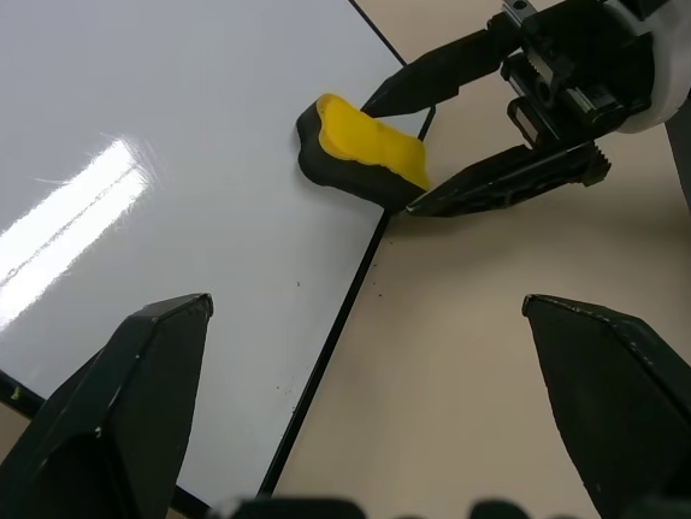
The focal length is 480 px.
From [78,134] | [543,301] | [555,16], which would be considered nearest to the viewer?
[543,301]

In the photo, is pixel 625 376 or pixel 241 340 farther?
pixel 241 340

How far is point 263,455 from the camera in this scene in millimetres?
152

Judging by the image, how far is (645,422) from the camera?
6.7cm

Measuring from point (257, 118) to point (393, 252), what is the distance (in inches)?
3.51

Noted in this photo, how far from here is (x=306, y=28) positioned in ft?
0.81

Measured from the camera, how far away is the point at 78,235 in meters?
0.13

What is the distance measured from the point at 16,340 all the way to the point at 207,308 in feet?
0.17

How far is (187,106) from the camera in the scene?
176mm

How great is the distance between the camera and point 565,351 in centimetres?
8.8

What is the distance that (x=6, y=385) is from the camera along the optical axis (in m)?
0.10

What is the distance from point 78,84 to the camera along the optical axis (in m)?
0.15

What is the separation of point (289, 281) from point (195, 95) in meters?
0.08

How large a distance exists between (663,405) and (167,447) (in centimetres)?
7.2

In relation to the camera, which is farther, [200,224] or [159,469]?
[200,224]

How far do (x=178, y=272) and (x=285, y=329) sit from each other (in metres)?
0.05

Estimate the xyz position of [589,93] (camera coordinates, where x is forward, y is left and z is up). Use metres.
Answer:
(0.190, -0.096, 0.066)

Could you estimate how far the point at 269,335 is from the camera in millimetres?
169

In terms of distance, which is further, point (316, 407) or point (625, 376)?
point (316, 407)

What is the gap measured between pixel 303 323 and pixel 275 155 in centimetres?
7.2

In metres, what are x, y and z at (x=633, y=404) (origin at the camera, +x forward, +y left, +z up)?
(0.069, -0.042, -0.021)

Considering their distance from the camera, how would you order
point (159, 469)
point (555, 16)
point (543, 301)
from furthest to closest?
point (555, 16) > point (543, 301) > point (159, 469)

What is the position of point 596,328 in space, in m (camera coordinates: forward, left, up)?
(0.079, -0.041, -0.011)
